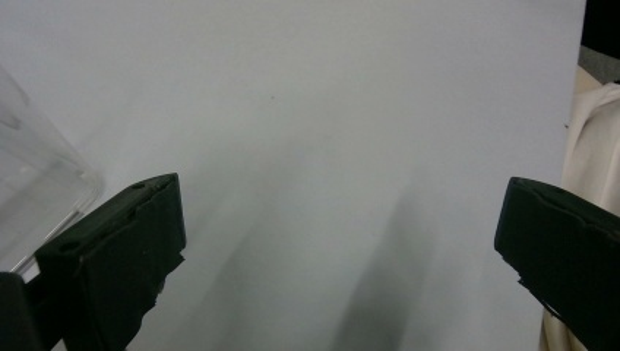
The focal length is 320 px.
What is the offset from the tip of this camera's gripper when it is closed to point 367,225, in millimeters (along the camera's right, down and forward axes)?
(15, 14, 23)

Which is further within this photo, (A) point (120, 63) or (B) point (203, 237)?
(A) point (120, 63)

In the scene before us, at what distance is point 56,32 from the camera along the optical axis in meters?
0.159

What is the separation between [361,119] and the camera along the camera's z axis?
0.539ft

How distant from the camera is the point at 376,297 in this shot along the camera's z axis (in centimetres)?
12.3

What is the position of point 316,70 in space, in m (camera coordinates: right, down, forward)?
(0.004, -0.058, 0.176)

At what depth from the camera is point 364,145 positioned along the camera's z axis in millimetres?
157

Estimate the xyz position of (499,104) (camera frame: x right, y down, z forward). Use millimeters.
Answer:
(113, -42, 188)

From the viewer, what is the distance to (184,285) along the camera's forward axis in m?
0.114

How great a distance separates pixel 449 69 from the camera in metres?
0.195

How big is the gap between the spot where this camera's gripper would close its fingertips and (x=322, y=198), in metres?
0.026

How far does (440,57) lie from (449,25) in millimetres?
38

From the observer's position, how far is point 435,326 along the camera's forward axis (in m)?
0.122

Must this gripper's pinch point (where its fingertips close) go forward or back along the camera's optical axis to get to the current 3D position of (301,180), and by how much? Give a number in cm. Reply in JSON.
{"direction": "forward", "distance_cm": 2.8}

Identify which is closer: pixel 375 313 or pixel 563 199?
pixel 563 199

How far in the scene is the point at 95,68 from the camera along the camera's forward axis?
0.500ft

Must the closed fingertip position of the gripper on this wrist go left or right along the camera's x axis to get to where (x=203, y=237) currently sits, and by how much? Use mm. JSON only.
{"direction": "left", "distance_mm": 51}

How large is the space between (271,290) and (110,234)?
0.069 meters

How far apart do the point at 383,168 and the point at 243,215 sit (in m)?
0.069

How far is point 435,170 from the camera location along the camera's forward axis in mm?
157

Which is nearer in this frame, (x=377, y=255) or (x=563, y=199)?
(x=563, y=199)

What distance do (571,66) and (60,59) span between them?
30.9 cm

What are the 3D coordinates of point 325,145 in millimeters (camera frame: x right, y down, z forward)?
(7, -15, 153)

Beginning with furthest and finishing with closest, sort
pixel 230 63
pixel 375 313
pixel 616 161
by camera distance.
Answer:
1. pixel 616 161
2. pixel 230 63
3. pixel 375 313

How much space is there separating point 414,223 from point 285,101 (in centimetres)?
8.6

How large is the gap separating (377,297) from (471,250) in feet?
0.163

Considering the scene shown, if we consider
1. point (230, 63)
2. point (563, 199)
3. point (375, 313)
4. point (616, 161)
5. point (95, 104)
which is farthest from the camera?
point (616, 161)
